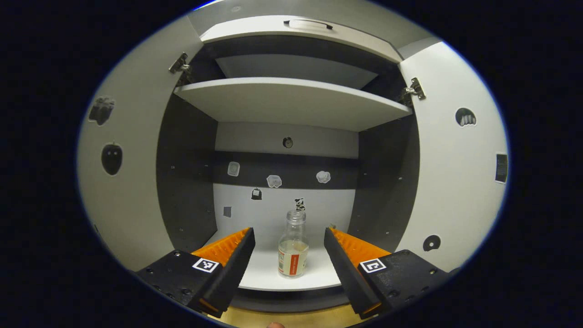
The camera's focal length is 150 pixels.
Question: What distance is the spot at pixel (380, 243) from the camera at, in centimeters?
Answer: I'd estimate 28 cm.

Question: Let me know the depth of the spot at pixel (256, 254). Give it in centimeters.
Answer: The camera is 34 cm from the spot at pixel (256, 254).

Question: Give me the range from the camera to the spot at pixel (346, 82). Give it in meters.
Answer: About 0.38 m from the camera.

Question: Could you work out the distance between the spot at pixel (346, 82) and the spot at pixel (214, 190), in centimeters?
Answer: Around 59 cm.

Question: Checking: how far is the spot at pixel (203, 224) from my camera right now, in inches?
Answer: I'd say 13 in.

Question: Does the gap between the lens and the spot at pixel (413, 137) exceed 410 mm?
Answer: No

